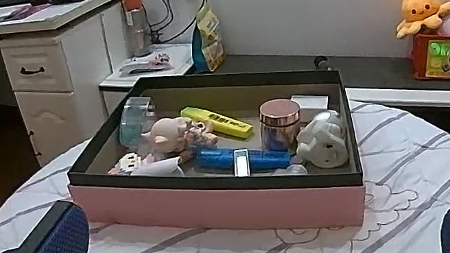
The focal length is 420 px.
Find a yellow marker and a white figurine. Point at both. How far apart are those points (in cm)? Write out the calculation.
Yellow marker: pixel (217, 123), depth ≈ 51.8 cm
White figurine: pixel (326, 140), depth ≈ 42.3 cm
Offset in the image plane ≈ 11.9 cm
Depth offset = 51.8 - 42.3 = 9.5 cm
Distance = √(offset in the image plane² + depth offset²) = √(11.9² + 9.5²) = 15.2 cm
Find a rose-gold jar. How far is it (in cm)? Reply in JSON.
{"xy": [279, 123], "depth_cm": 45.0}
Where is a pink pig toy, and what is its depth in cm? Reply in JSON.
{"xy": [168, 131], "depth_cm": 44.7}
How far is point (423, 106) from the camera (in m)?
1.201
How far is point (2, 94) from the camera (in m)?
2.120
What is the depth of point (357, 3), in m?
1.495
